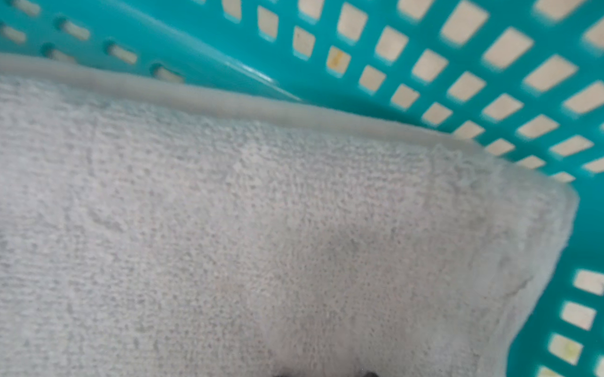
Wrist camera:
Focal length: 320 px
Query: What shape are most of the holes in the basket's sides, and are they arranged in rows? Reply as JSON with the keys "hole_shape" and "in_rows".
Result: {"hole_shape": "roughly rectangular", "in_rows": true}
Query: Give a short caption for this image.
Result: Pale towel in a teal basket
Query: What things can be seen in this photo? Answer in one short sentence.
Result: A light grey towel and a teal plastic basket are in view.
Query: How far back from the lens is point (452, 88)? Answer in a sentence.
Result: The picture puts point (452, 88) at a depth of 8.5 centimetres.
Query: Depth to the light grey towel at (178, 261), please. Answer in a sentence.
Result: Seen from the camera, the light grey towel at (178, 261) lies at a depth of 9.2 centimetres.
